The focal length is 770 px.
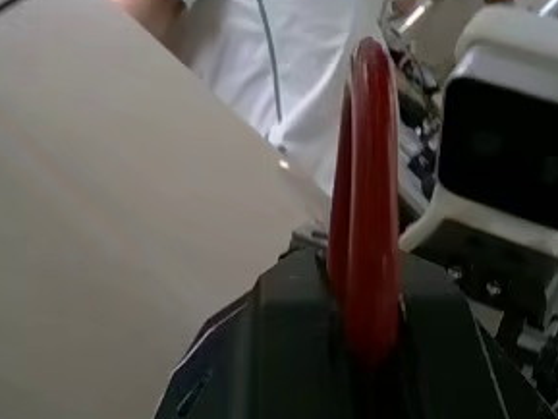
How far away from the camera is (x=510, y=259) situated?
0.658 ft

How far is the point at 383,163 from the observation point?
0.239 ft

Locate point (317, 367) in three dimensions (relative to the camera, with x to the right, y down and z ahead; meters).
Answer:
(0.003, 0.014, 0.066)

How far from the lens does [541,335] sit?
197 mm

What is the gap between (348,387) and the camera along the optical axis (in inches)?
2.54

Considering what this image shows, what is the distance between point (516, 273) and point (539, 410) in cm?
13.9

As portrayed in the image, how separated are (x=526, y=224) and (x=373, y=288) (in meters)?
0.13

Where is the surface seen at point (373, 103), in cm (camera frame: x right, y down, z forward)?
(0.9, -1.0, 7.3)

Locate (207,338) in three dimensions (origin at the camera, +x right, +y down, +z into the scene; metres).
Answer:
(-0.007, 0.013, 0.076)

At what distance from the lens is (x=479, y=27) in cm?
19.2

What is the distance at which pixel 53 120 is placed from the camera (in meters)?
0.39

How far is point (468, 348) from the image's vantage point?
0.07 metres

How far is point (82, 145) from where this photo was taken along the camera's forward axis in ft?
1.28

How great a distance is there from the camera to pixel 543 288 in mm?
197
